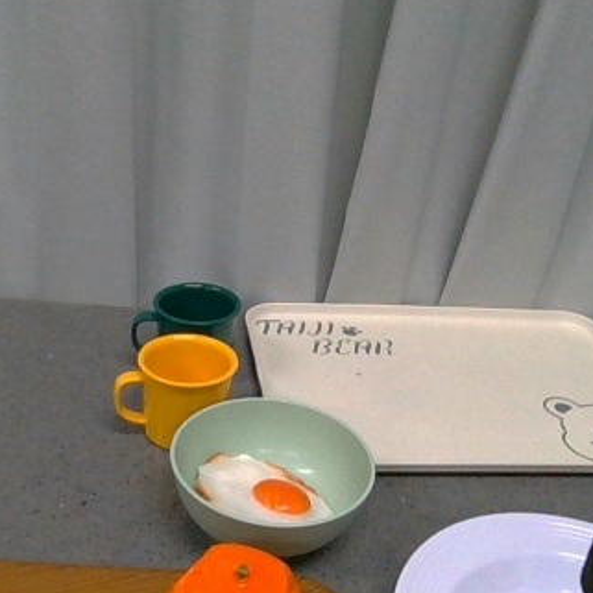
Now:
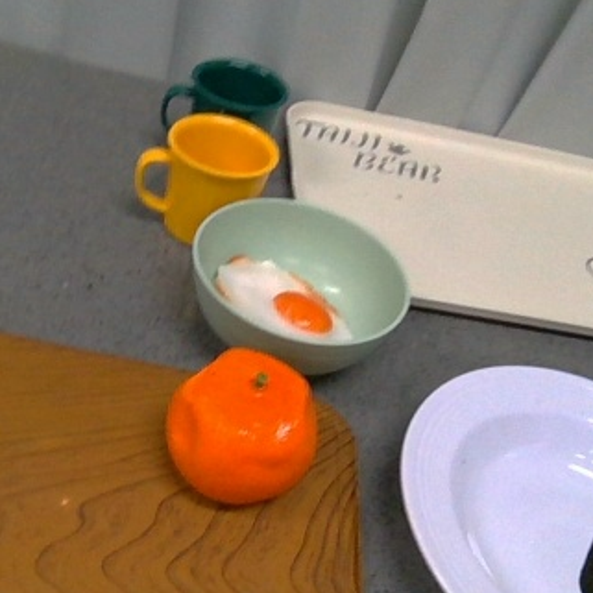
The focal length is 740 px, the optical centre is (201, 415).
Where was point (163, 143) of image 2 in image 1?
[135, 365]
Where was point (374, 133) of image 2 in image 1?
[326, 321]
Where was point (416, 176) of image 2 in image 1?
[371, 352]
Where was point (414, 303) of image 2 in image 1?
[385, 470]
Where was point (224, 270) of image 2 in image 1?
[204, 470]
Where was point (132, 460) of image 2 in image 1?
out of view
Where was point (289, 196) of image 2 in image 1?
[255, 391]
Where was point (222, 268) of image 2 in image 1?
[202, 468]
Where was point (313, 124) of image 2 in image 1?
[270, 322]
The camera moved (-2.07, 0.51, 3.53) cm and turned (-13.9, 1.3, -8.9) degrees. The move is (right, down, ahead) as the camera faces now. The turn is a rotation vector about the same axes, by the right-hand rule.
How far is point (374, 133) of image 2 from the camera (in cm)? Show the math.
In image 1: (326, 321)
Lens distortion: small
Without the rotation = (326, 321) rotated by (13.9, -1.3, 8.9) degrees = (344, 151)
Parallax in x = 344 - 374 = -30 px
Pixels from centre = 344 - 201 = 143 px
Depth = (focal length · move right - pixels from centre · move ahead) / parallax = (740 · (-2.07) - 143 · 3.53) / (-30) = (-1531.8 - 504.79) / (-30) = -2036.59 / (-30) = 67.9 cm
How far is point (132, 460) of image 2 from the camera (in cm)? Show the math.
In image 1: out of view, so can't triangulate
Depth by eye ≈ 37.7 cm
